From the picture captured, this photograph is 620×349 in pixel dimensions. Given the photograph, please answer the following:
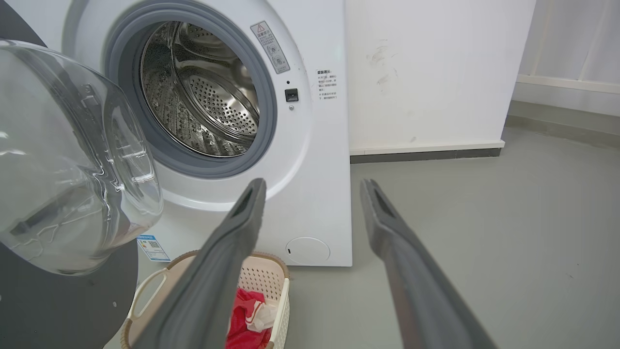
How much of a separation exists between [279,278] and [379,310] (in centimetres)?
24.8

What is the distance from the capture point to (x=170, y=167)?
545 mm

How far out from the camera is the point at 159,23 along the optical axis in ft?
1.331

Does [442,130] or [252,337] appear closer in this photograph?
[252,337]

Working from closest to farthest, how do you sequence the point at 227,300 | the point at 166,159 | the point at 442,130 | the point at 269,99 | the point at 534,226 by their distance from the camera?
the point at 227,300 < the point at 269,99 < the point at 166,159 < the point at 534,226 < the point at 442,130

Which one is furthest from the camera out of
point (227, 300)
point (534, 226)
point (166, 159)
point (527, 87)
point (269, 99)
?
point (527, 87)

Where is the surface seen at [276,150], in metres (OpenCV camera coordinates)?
(-0.063, -0.044, 0.486)

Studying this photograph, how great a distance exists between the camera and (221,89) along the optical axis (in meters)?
0.809

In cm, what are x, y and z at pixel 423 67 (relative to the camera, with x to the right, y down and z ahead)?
(43.2, -39.3, 88.4)

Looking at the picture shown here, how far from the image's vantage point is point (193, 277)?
6.4 cm

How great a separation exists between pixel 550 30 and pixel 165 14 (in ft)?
5.245

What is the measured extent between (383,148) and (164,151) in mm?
849

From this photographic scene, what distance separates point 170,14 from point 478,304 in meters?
0.844

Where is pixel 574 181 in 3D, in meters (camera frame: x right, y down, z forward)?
(0.978, 0.031, 0.830)

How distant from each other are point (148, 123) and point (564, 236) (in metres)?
1.134

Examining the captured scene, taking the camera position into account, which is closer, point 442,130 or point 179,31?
point 179,31

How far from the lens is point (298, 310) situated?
22.95 inches

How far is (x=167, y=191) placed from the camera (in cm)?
57.4

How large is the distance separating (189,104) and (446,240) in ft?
3.055

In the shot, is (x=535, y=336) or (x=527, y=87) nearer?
(x=535, y=336)

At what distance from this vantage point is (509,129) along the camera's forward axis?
121.4cm

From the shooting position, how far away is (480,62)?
851 mm

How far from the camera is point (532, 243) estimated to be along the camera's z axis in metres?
0.647
